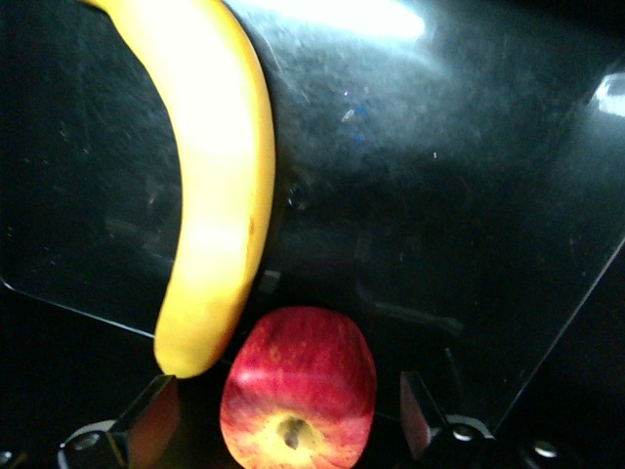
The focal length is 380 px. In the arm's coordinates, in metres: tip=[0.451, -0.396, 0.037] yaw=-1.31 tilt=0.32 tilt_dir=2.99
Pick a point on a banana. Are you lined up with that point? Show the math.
Banana: at (221, 195)
Going straight down, the gripper lands at: (291, 381)
Offset right in the picture ≈ -0.025 m
Offset up in the picture ≈ 0.081 m
Picture right, in the arm's axes = (cos(yaw), sin(yaw)) = (cos(-1.31), sin(-1.31)) = (0.258, -0.966)
Picture up, in the arm's axes = (-sin(yaw), cos(yaw)) = (0.966, 0.258)
Move = offset right × picture right + offset up × picture up = -0.025 × (0.258, -0.966) + 0.081 × (0.966, 0.258) = (0.072, 0.045) m
Goal = tip + move = (0.451, -0.396) + (0.072, 0.045) = (0.523, -0.351) m
Length of the move = √(0.072² + 0.045²) = 0.085 m
Lined up (within 0.02 m)? 0.085 ≥ 0.02, so no
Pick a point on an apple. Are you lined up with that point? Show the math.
Apple: at (298, 386)
Going straight down, the gripper lands at: (291, 381)
Offset right in the picture ≈ 0.006 m
Offset up in the picture ≈ 0.015 m
Picture right, in the arm's axes = (cos(yaw), sin(yaw)) = (cos(-1.31), sin(-1.31)) = (0.258, -0.966)
Picture up, in the arm's axes = (-sin(yaw), cos(yaw)) = (0.966, 0.258)
Move = offset right × picture right + offset up × picture up = 0.006 × (0.258, -0.966) + 0.015 × (0.966, 0.258) = (0.016, -0.002) m
Goal = tip + move = (0.451, -0.396) + (0.016, -0.002) = (0.467, -0.398) m
Length of the move = √(0.016² + (-0.002)²) = 0.016 m
Lined up (within 0.02 m)? 0.016 < 0.02, so yes
